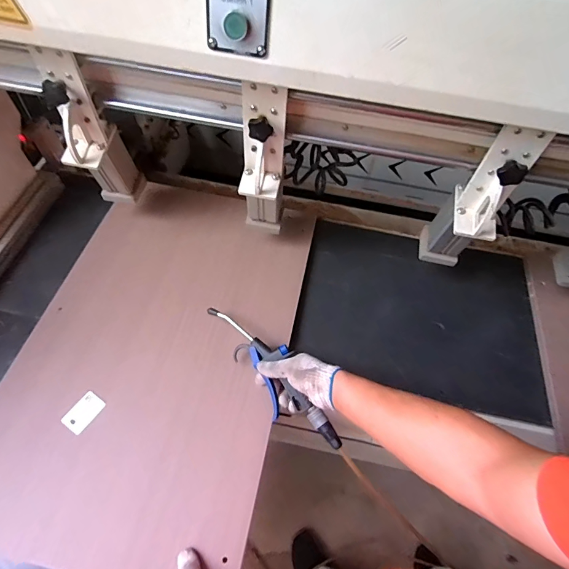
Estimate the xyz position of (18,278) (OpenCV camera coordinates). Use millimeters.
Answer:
(-582, -13, 797)

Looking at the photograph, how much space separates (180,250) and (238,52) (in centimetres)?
45.9

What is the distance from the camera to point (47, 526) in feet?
1.791

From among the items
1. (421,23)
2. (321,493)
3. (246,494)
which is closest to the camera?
(421,23)

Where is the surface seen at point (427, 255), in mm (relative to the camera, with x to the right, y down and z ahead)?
(291, -59, 743)

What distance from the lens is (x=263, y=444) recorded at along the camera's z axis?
0.619 metres

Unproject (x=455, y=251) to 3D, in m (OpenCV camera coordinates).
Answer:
(0.340, -0.065, 0.724)

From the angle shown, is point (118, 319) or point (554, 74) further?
point (118, 319)

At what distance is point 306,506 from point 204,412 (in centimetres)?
93.3

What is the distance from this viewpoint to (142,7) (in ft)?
1.415

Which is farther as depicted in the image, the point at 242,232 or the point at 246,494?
the point at 242,232

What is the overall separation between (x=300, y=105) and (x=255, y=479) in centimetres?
59.7

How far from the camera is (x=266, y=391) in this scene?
25.75 inches

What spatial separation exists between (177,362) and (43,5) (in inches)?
21.51

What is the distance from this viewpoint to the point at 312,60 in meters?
0.440

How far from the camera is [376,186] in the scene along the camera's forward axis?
1638 mm

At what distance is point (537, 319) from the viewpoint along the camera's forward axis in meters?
0.804

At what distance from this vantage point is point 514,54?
40.4cm

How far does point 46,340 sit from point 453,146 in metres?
0.793

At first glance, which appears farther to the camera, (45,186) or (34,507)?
(45,186)

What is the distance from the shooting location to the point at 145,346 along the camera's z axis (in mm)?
684

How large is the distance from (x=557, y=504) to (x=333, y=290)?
0.540m

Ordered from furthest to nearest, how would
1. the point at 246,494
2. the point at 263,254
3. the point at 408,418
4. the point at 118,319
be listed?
the point at 263,254 → the point at 118,319 → the point at 246,494 → the point at 408,418
